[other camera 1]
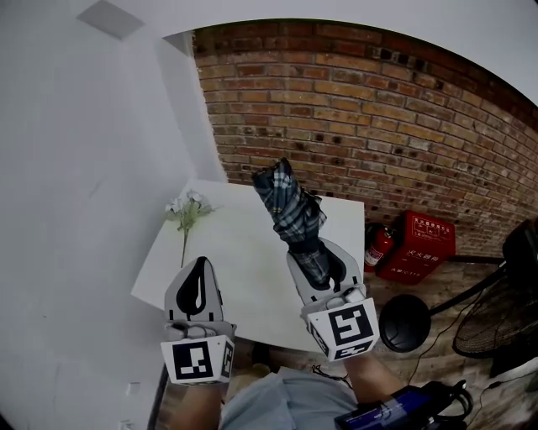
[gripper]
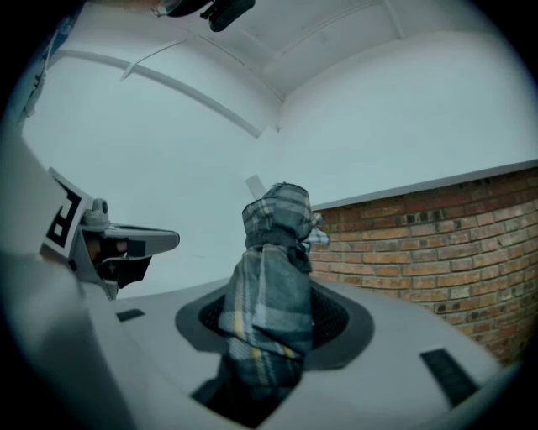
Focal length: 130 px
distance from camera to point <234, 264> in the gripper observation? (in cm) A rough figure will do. 76
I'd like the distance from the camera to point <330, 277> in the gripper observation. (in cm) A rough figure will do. 63
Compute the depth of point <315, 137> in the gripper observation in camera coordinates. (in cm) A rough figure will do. 81
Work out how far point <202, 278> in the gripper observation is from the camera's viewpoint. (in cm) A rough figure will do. 60
